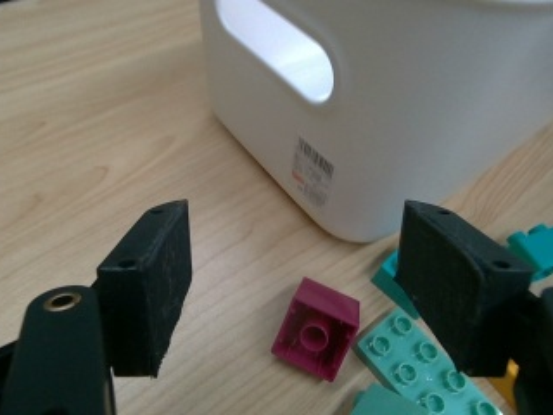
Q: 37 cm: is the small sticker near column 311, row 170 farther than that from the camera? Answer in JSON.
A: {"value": false}
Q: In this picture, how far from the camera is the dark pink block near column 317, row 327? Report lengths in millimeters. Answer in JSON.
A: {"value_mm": 177}
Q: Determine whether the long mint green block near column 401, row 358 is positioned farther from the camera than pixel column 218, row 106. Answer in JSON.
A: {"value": false}
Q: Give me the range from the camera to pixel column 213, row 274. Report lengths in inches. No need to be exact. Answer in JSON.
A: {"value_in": 8}
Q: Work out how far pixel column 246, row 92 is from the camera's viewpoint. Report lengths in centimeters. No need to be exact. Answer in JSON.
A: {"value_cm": 21}
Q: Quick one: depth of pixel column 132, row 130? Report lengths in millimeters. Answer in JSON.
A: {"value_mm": 261}
